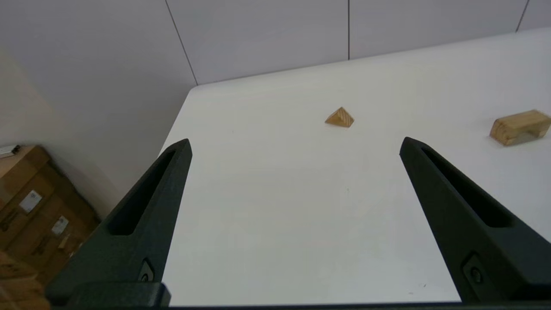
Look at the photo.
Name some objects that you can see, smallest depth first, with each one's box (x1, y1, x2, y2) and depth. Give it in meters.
- wooden rectangular block: [490, 110, 551, 146], 0.384 m
- wooden pyramid block: [325, 107, 354, 127], 0.488 m
- brown cardboard box: [0, 146, 50, 210], 0.826 m
- brown cardboard box: [0, 165, 61, 250], 0.854 m
- brown cardboard box: [6, 190, 88, 271], 0.948 m

